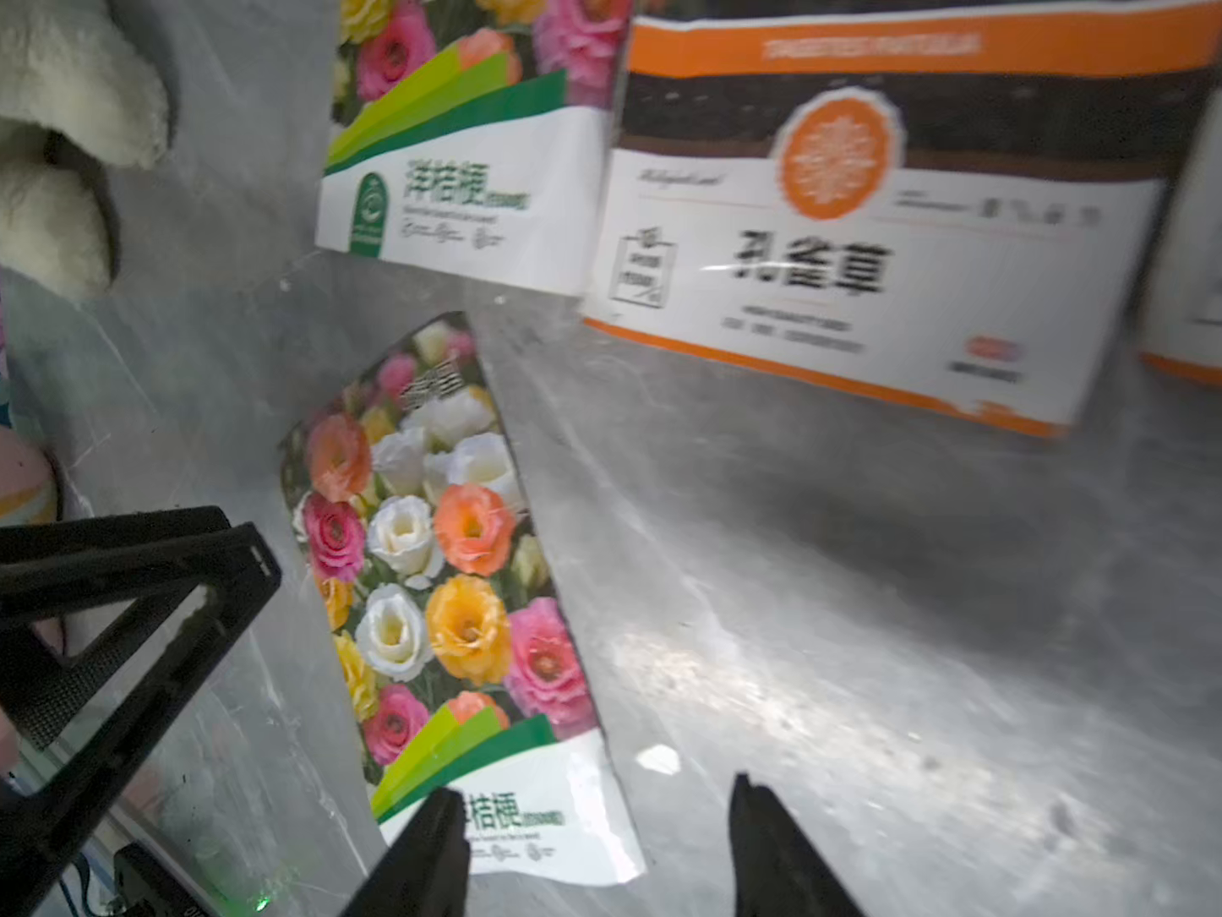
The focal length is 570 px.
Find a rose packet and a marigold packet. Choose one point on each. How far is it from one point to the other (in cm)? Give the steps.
Rose packet: at (464, 674), depth ~ 20.2 cm
Marigold packet: at (886, 184), depth ~ 12.0 cm
Offset in the image plane ~ 15.9 cm
Depth offset = 20.2 - 12.0 = 8.2 cm
Straight-line distance = sqrt(offset in the image plane**2 + depth offset**2) = sqrt(15.9**2 + 8.2**2) = 17.9 cm
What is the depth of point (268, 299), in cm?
23.1
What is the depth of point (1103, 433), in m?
0.11
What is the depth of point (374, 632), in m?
0.22
